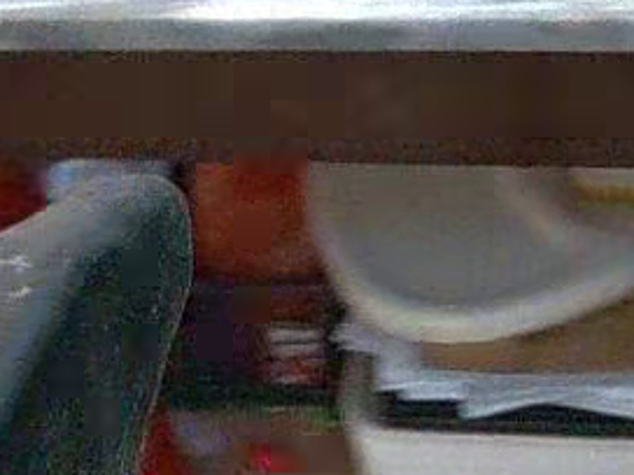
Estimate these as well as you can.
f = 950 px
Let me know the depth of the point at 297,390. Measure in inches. 44.7 in.
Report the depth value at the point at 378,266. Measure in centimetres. 91.3 cm.
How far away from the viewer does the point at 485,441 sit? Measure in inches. 34.0 in.
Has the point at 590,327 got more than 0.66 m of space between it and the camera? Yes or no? Yes.
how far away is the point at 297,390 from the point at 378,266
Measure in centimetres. 27.9 cm.
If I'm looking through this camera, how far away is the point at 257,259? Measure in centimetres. 103.7 cm.
